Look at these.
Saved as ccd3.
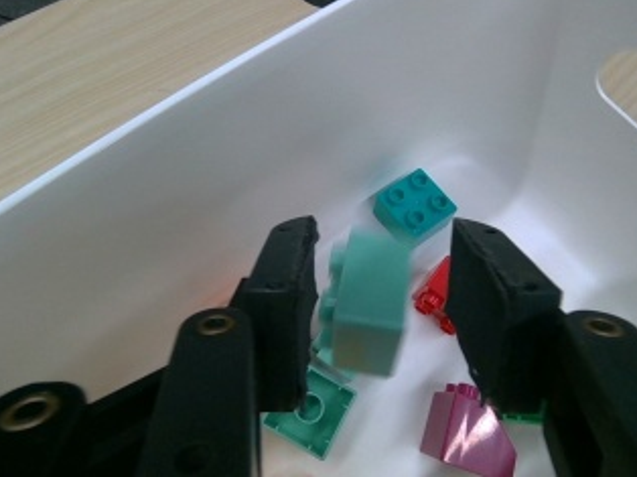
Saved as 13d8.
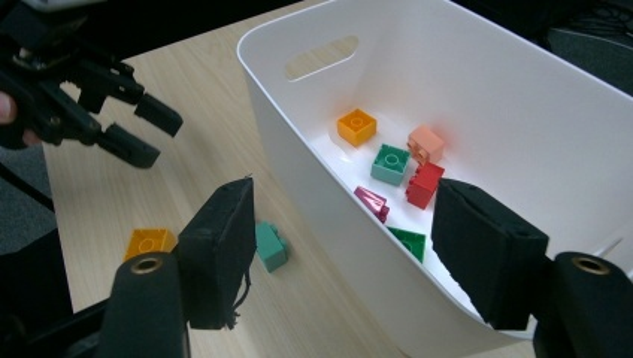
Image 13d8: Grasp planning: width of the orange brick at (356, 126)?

0.039 metres.

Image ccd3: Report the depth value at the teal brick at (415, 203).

0.231 metres.

